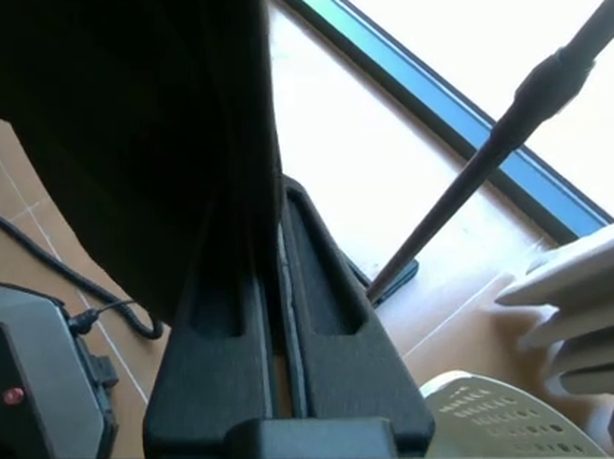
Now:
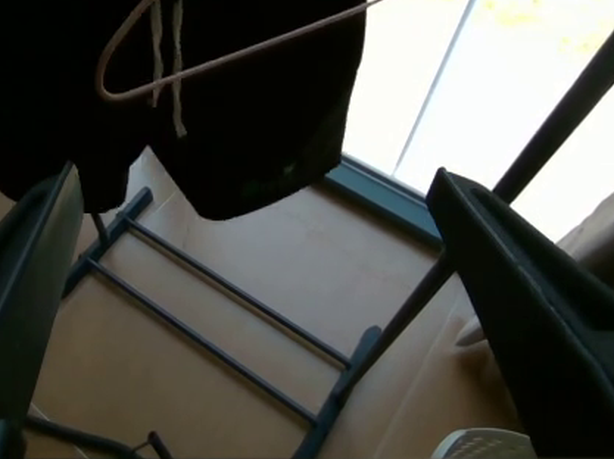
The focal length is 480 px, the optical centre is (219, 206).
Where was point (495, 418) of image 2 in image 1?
[513, 382]
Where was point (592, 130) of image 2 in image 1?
out of view
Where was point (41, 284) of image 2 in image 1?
on the gripper
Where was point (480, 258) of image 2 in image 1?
on the gripper
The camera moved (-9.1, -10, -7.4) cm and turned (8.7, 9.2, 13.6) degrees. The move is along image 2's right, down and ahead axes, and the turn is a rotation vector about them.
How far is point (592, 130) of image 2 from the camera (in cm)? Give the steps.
Match in image 1: out of view, so can't triangulate
Depth ≈ 89.7 cm
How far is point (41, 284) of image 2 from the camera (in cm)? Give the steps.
Match in image 1: it moves with the camera, so can't triangulate
Depth ≈ 11.4 cm
